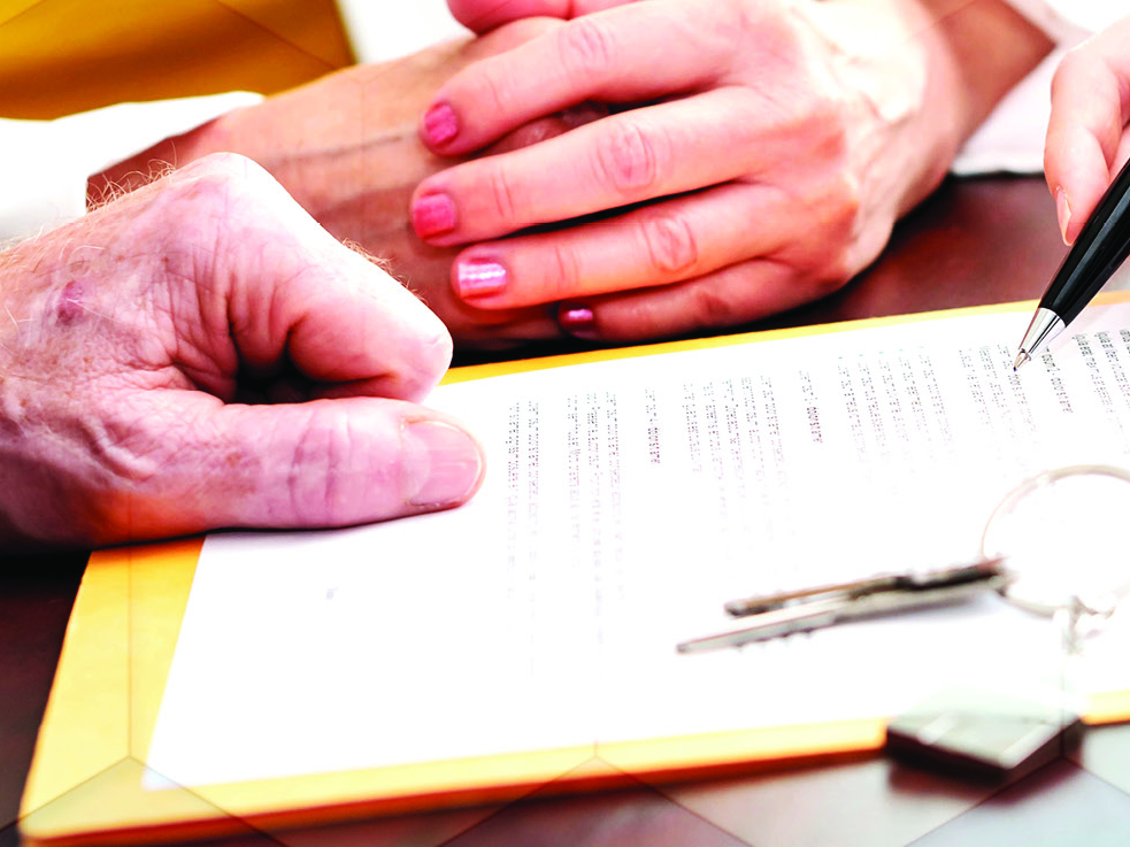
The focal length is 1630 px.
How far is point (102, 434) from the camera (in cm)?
30.6
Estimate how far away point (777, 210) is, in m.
0.41
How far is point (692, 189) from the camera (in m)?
0.42
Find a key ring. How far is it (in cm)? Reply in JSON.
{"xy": [1075, 595], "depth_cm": 25.7}
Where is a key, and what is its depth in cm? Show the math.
Pixel: (848, 603)
Edge pixels: (682, 644), (1009, 572)
Size in the image = √((1009 − 682)² + (644 − 572)²) = 335 px
Real size ≈ 5.4 cm
Depth = focal length × real size / size in the image = 1630 × 5.4 / 335 = 26.3 cm
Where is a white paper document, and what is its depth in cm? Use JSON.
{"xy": [848, 506], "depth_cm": 29.5}
